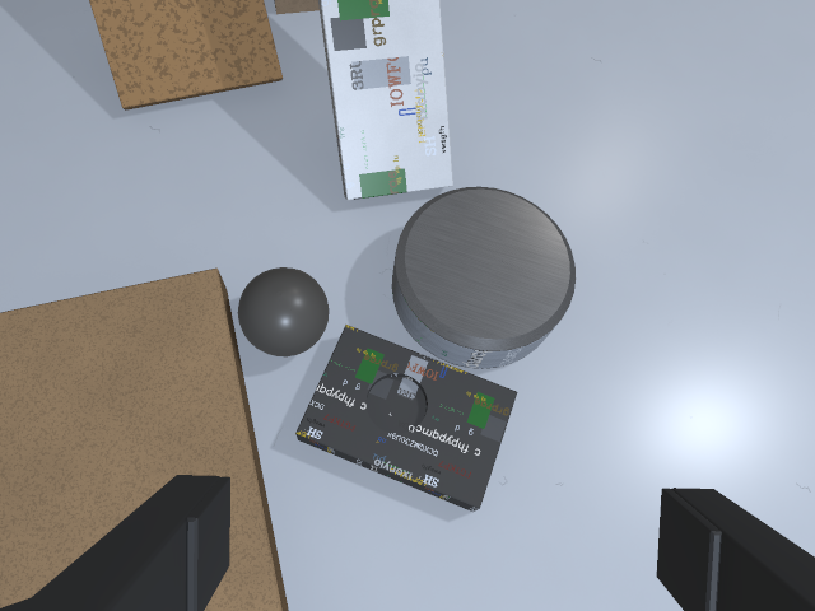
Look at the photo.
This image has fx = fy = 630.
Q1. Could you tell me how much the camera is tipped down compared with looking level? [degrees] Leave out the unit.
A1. 67

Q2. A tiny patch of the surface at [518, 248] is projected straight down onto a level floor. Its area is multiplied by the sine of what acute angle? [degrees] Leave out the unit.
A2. 90

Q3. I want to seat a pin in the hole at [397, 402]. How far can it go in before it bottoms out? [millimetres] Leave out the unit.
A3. 5

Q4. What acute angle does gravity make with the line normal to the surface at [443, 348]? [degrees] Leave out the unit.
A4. 90

